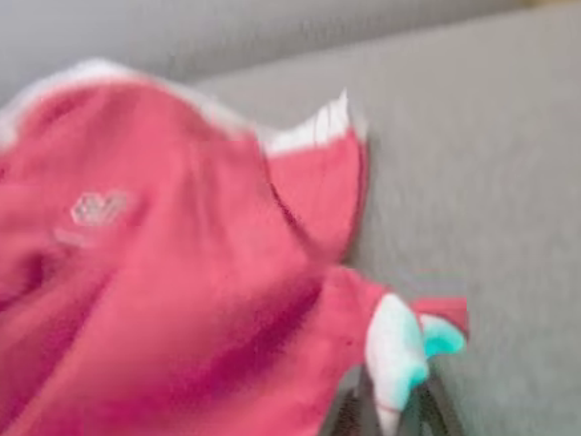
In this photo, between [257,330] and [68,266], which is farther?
[68,266]

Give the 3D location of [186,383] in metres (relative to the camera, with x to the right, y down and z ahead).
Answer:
(-0.024, 0.038, 0.151)

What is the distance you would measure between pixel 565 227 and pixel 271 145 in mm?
113

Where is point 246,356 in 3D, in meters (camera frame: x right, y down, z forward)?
(-0.011, 0.033, 0.156)

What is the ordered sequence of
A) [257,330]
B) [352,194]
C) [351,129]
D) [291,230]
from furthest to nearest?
[351,129] → [352,194] → [291,230] → [257,330]

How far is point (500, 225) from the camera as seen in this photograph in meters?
0.20

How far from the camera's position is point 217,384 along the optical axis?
15.3cm

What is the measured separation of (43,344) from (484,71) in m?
0.22

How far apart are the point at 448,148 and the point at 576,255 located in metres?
0.07

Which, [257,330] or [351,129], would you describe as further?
[351,129]

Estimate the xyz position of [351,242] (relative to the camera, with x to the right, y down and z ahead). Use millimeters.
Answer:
(19, 8, 207)

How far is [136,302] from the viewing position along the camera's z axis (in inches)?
6.17

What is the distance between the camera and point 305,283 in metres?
0.16

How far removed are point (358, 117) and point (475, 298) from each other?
117mm

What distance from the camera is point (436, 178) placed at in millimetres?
228

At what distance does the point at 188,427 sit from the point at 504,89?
0.20 metres

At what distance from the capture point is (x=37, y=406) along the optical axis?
5.77 inches

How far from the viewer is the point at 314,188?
22.4 centimetres

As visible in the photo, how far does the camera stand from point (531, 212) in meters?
0.20

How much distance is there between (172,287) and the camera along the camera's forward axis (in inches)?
6.29

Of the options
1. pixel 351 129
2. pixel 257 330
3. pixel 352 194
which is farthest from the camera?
pixel 351 129

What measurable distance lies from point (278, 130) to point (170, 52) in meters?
0.27
